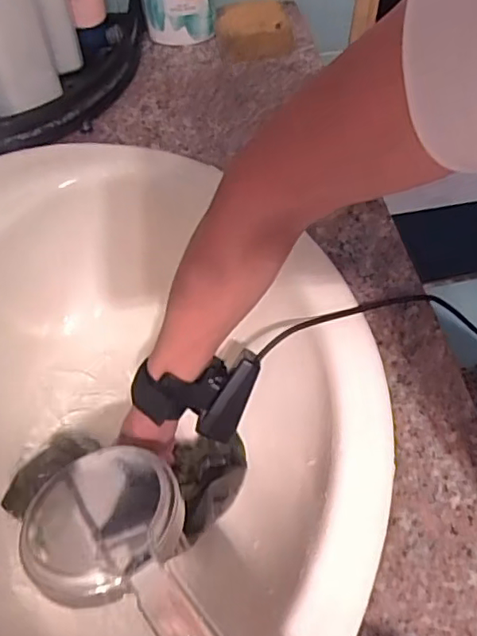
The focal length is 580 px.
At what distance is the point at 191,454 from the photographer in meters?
0.523

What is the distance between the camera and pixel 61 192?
548 millimetres

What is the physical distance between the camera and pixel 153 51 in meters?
0.688

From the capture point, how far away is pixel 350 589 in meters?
0.375

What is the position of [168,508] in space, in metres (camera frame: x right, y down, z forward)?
(-0.042, 0.114, 0.360)

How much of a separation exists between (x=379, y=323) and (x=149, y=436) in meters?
0.210

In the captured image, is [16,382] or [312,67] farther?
[312,67]

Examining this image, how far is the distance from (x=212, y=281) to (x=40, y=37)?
14.08 inches

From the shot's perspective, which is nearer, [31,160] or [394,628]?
[394,628]

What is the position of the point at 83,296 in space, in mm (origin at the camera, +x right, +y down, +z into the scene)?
(-154, -23, 590)

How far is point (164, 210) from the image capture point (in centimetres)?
57.9

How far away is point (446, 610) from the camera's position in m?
0.377

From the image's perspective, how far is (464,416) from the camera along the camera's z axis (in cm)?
44.2

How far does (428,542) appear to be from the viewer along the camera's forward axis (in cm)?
39.8

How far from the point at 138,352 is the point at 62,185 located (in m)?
0.183

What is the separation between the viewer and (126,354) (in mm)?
611

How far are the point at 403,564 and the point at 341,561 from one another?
0.148 feet

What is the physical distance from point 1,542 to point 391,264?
413mm

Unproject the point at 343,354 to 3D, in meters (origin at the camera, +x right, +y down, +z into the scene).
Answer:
(0.085, 0.029, 0.458)

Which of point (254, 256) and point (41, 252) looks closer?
point (254, 256)

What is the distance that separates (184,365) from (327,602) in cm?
17.6

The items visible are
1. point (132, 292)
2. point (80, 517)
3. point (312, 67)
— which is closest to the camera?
point (80, 517)

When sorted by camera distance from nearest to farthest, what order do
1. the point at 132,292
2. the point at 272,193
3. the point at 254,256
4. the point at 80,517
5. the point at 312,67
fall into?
the point at 272,193 → the point at 254,256 → the point at 80,517 → the point at 132,292 → the point at 312,67
